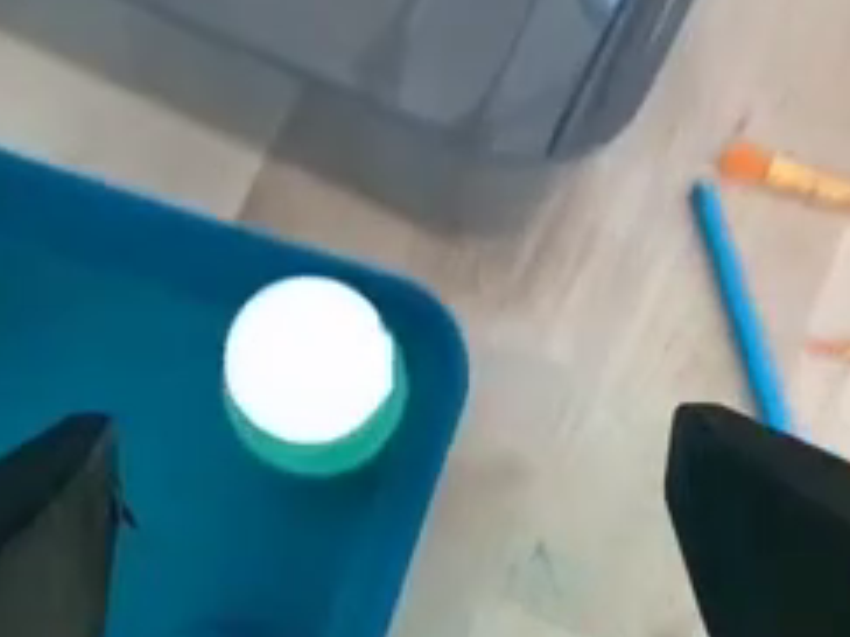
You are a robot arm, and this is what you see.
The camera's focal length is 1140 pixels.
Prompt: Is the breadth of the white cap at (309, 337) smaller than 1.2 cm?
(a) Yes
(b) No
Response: (b) No

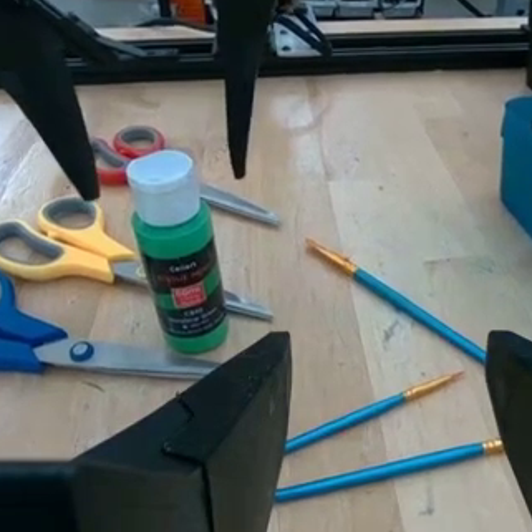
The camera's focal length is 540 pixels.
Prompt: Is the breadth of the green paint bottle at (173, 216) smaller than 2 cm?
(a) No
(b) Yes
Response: (a) No

